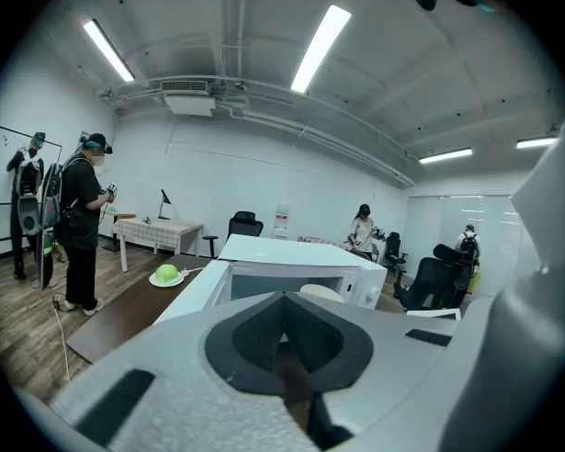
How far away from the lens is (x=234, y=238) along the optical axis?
0.45 meters

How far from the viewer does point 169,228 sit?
145.3 centimetres

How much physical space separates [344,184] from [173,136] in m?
3.85

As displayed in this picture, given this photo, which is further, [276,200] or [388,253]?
[388,253]

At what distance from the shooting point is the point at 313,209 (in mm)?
2873

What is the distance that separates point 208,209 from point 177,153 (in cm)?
129.3

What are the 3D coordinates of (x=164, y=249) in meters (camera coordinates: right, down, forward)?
(-2.354, 0.476, 2.279)

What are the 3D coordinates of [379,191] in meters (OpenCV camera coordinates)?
(2.693, -0.950, 3.326)

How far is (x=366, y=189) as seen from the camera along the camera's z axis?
3192mm

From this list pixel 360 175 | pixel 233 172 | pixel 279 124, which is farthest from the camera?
pixel 360 175

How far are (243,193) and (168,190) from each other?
4.891 ft

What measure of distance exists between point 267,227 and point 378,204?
10.049 feet

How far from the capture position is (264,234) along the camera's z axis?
2.68 meters

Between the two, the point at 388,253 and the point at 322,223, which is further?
the point at 388,253

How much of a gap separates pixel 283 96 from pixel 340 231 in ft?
9.88

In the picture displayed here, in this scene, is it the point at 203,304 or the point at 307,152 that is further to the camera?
the point at 307,152

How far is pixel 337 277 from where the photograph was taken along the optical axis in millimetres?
352

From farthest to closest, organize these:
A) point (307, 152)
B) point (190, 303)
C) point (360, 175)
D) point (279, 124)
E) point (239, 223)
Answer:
point (360, 175), point (307, 152), point (279, 124), point (239, 223), point (190, 303)

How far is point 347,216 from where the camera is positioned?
3097 millimetres

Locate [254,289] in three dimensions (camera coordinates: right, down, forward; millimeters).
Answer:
(-107, 241, 491)

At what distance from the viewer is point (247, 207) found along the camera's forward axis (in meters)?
2.56

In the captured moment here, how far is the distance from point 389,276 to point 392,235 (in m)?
1.29

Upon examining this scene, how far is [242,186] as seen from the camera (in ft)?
8.23
